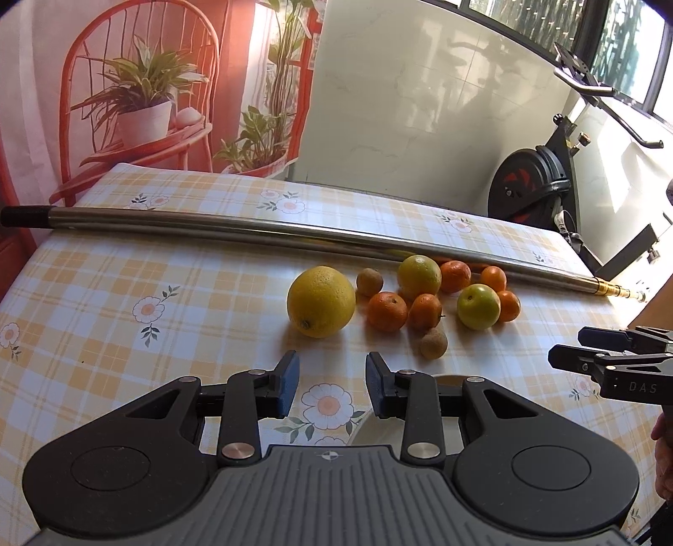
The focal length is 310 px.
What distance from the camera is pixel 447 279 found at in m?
0.33

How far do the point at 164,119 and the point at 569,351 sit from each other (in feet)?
2.57

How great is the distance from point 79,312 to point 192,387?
24.0 centimetres

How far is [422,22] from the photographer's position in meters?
0.92

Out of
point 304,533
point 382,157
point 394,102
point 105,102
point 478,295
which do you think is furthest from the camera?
point 382,157

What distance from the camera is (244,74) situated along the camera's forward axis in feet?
2.29

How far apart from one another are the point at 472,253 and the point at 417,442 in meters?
0.34

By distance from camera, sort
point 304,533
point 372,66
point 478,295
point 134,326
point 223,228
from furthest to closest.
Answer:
point 372,66
point 223,228
point 478,295
point 134,326
point 304,533

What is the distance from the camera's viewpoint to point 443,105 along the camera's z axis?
119.3 cm

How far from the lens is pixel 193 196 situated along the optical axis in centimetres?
38.7

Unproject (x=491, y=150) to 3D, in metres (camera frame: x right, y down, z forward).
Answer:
(0.809, -0.672, 1.335)

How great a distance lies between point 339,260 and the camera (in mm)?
347

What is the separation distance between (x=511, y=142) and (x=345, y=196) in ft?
4.45

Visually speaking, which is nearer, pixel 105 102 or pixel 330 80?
pixel 105 102

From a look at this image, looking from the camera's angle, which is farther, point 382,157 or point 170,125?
point 382,157

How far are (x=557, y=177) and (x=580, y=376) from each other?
996 mm

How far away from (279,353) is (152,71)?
0.62 m

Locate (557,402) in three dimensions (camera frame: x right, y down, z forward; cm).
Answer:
(24.5, 12.7, 25.6)

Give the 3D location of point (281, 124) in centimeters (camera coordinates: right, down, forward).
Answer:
(-16.9, -54.8, 97.7)

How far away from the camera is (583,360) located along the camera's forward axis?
6.97 inches

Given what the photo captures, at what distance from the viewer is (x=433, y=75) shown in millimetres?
1095

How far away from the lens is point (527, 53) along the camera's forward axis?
3.115 ft

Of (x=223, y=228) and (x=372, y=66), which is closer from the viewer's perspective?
(x=223, y=228)
